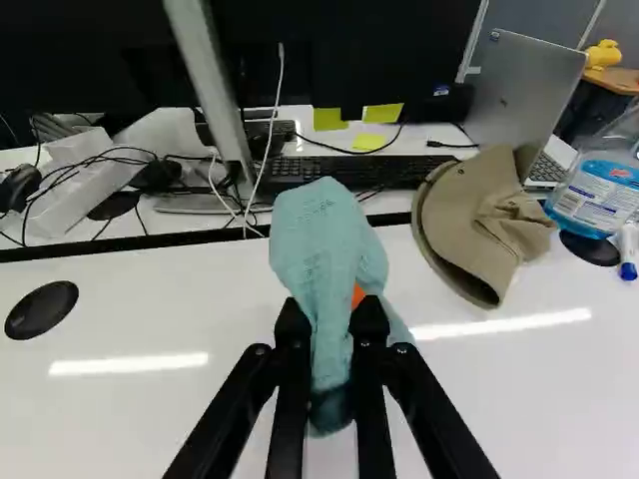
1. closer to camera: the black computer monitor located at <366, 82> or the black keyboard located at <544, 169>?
the black computer monitor
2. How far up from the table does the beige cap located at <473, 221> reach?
about 2.3 inches
